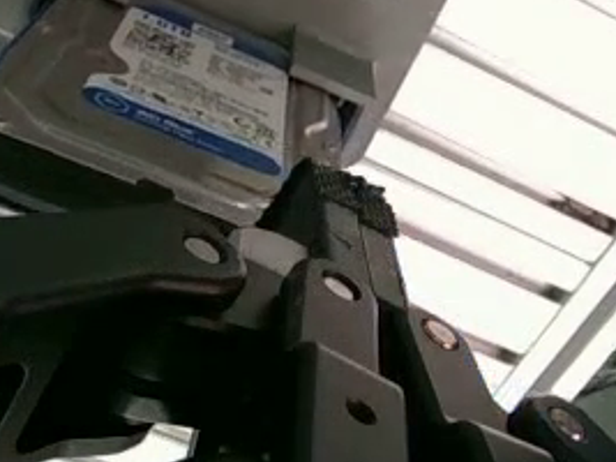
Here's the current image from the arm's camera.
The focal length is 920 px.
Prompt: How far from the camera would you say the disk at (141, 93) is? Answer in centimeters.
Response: 26.3

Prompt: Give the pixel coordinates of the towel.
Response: towel not found

